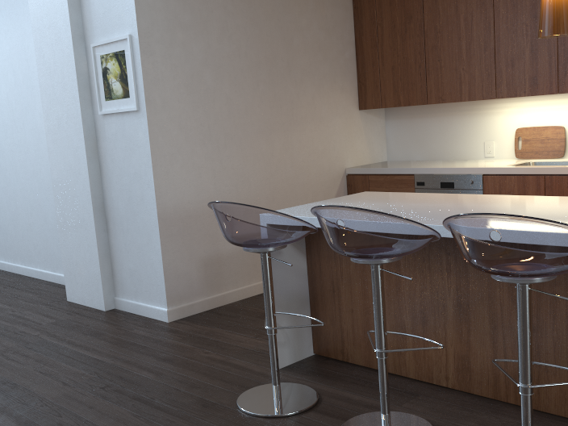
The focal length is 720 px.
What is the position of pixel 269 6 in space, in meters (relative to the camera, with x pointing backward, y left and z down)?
(-5.55, 0.11, -1.58)

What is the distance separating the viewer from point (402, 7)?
19.3 ft

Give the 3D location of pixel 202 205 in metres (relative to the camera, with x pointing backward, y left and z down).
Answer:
(-5.16, 0.59, -0.06)

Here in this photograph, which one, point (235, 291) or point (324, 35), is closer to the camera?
point (235, 291)

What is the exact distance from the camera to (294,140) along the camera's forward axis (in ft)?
19.0

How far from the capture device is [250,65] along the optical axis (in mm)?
5433

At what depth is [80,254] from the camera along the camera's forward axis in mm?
5545

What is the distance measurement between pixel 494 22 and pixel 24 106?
4.09 meters

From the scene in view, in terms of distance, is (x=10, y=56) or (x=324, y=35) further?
(x=10, y=56)

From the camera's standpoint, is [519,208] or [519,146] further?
[519,146]

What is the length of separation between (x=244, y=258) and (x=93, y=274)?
1.18 m

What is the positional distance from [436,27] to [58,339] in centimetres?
368

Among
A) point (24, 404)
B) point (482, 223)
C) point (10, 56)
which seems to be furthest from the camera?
point (10, 56)

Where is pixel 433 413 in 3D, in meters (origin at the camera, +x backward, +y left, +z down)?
(-3.21, -0.67, 0.90)

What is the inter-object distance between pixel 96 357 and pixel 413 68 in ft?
11.2

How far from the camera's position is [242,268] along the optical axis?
5.46 m

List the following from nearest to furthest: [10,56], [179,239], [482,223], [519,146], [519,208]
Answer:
[482,223] → [519,208] → [179,239] → [519,146] → [10,56]

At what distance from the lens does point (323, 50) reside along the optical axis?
6.01 meters

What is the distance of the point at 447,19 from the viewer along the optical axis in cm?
562

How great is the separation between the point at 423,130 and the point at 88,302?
321cm

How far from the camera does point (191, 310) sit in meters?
5.11

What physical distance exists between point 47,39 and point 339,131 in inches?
97.7

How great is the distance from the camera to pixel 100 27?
5021 mm
